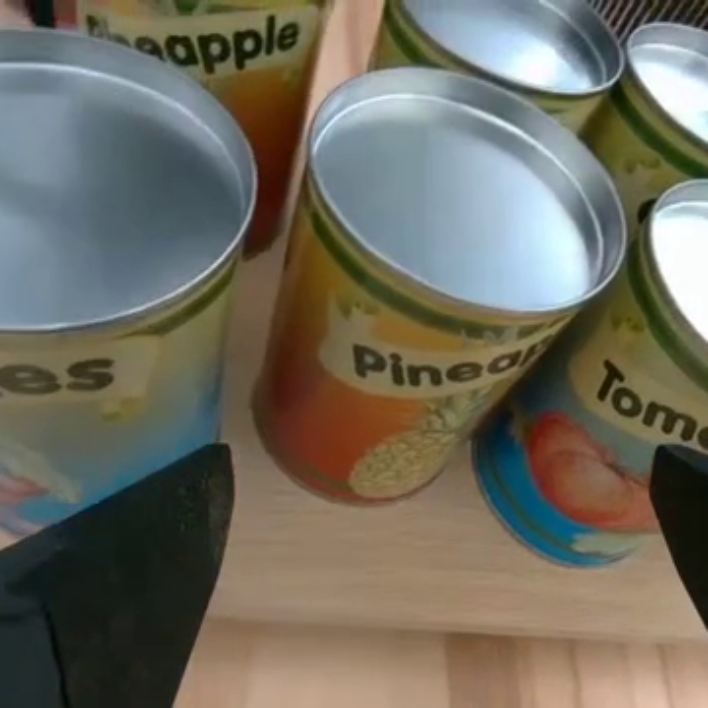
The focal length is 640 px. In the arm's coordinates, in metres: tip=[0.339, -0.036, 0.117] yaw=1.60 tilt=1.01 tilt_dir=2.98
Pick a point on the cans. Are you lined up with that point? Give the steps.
Cans: pixel (437, 276)
Going straight down, the gripper lands at: (344, 593)
Offset right in the picture ≈ -0.007 m (measured in the arm's xy plane; from this camera angle, the point appears right of the landing spot)
Offset up in the picture ≈ 0.028 m
Picture right, in the arm's axes = (cos(yaw), sin(yaw)) = (cos(1.60), sin(1.60)) = (-0.029, 1.000)
Picture up, in the arm's axes = (-sin(yaw), cos(yaw)) = (-1.000, -0.029)
Move = offset right · picture right + offset up · picture up = -0.007 · (-0.029, 1.000) + 0.028 · (-1.000, -0.029) = (-0.028, -0.008) m
Target = tip + move = (0.339, -0.036) + (-0.028, -0.008) = (0.311, -0.044) m
Length of the move = √((-0.028)² + (-0.008)²) = 0.029 m
Lined up (within 0.02 m)? 0.029 ≥ 0.02, so no
